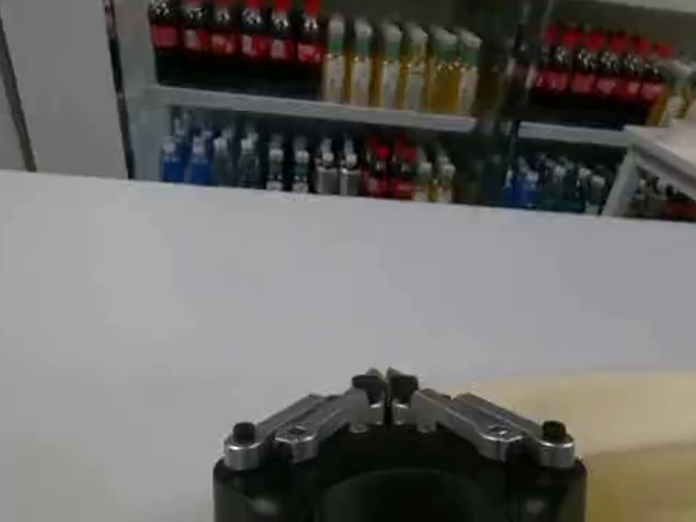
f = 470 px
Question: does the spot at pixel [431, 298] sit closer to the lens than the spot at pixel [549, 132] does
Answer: Yes.

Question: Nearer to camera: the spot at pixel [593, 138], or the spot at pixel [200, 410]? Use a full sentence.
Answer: Out of the spot at pixel [593, 138] and the spot at pixel [200, 410], closest to the camera is the spot at pixel [200, 410].

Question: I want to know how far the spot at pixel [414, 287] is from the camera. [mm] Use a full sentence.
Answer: The distance between the camera and the spot at pixel [414, 287] comes out to 439 millimeters.

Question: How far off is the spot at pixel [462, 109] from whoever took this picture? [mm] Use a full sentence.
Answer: The camera sees the spot at pixel [462, 109] at a depth of 1304 millimeters.

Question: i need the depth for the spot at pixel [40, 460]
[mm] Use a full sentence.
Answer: The distance between the lens and the spot at pixel [40, 460] is 251 millimeters.

